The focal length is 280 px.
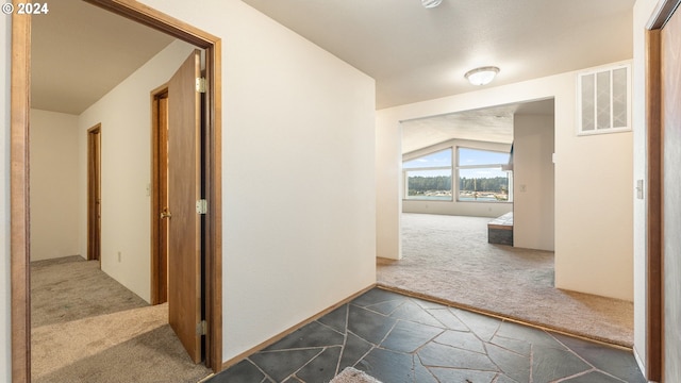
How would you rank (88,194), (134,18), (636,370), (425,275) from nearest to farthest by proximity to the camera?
(134,18)
(636,370)
(425,275)
(88,194)

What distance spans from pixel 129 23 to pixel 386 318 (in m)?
3.23

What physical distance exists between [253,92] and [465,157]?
10917 mm

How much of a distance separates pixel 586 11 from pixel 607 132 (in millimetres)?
1452

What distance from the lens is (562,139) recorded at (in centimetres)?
318

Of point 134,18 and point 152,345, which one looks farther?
point 152,345

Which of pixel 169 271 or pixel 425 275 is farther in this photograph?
pixel 425 275

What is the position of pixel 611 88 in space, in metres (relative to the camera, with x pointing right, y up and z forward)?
(2.75, 1.04, 2.89)

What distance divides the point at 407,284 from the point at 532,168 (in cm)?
375

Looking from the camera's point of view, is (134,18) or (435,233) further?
(435,233)

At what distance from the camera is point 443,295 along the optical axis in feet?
9.75

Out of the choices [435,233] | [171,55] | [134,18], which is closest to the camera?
[134,18]

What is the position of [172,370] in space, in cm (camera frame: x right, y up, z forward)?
(-109, -117, 185)

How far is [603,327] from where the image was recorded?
2.33 metres

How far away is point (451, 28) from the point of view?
2285 mm

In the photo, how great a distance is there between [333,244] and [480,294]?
5.46ft

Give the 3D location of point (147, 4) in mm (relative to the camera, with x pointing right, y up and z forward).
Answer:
(-1026, 992, 1509)

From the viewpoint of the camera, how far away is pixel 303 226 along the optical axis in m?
2.45

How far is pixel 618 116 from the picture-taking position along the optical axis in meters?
2.85

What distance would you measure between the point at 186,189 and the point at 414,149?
1100 cm

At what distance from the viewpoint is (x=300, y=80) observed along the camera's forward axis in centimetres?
242

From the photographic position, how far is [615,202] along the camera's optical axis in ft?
9.63

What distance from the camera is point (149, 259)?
2.88 meters
